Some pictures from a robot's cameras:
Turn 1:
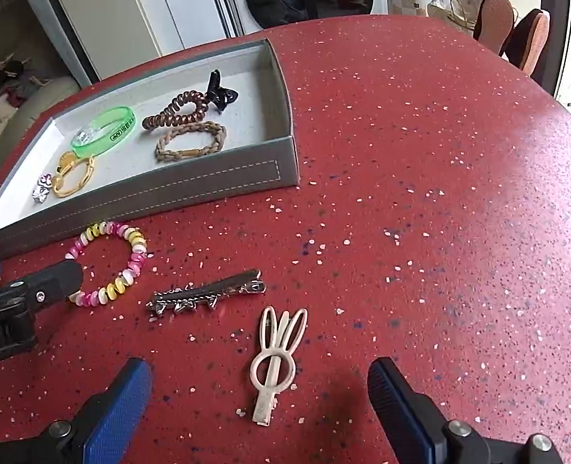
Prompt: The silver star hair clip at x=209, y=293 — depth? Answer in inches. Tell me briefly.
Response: The depth is 6.0 inches.

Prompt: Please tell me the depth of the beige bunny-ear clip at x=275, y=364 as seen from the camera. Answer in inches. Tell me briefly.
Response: 5.1 inches, roughly.

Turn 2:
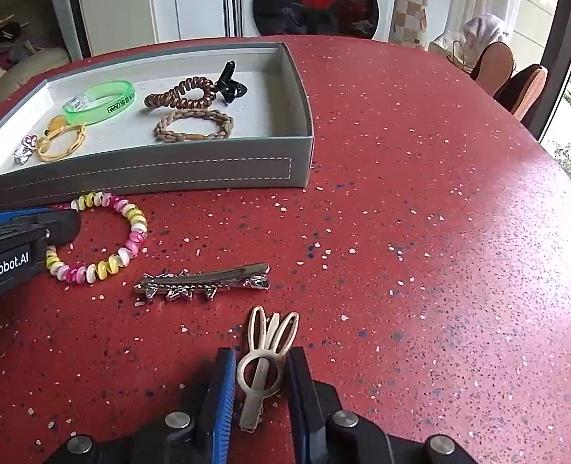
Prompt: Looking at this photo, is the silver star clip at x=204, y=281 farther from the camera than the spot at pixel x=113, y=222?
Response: no

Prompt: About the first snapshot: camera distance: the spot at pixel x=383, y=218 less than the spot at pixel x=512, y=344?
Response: no

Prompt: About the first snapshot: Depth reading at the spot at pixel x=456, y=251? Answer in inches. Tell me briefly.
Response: Looks like 6.1 inches.

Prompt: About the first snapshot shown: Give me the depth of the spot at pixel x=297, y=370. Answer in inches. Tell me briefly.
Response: Roughly 5.1 inches from the viewpoint.

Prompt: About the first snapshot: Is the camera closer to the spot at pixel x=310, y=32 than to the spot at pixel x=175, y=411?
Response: no

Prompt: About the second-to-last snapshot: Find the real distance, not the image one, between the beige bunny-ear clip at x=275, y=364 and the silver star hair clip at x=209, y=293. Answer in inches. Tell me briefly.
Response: That's roughly 1.9 inches.

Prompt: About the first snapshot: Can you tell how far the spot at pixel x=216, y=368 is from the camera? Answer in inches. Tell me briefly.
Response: It's roughly 5.3 inches from the lens.

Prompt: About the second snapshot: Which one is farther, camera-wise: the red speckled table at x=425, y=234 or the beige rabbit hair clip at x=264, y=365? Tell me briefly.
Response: My answer is the red speckled table.

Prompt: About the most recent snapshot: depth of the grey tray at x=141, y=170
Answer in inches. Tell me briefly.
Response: About 6.8 inches.

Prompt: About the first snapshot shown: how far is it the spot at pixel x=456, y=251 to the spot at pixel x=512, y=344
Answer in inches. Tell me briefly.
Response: That's roughly 2.2 inches.

